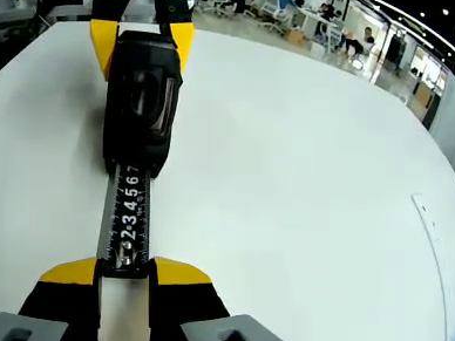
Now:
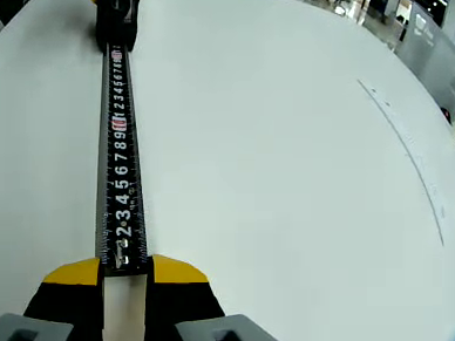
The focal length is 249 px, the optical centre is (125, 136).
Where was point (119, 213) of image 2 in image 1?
moved
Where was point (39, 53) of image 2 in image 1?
[15, 145]
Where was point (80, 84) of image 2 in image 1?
[63, 237]
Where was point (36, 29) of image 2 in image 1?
[25, 94]
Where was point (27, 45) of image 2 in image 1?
[5, 122]
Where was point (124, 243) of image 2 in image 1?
moved
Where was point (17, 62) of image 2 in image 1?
out of view
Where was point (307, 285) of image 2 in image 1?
out of view
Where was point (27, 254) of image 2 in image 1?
out of view
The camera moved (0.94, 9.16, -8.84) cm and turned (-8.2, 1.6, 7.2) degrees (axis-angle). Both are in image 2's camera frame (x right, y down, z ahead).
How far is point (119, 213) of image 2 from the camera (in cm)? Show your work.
In image 1: it moved, so can't triangulate
Depth by eye ≈ 13.3 cm
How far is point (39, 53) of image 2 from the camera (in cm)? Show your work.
In image 1: (15, 145)
Lens distortion: too large to triangulate
Depth by eye ≈ 27.3 cm
